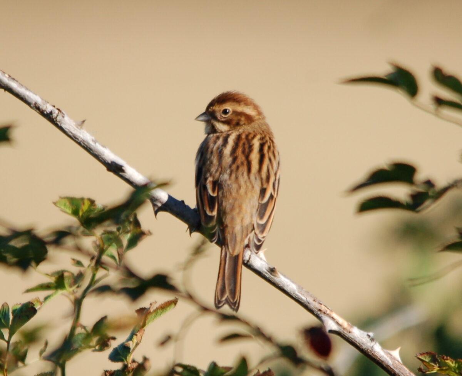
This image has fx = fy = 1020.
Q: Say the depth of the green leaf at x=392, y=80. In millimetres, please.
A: 631mm.
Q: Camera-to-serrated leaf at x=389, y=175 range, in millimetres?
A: 612mm.
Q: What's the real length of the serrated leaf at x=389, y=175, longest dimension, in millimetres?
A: 41mm.
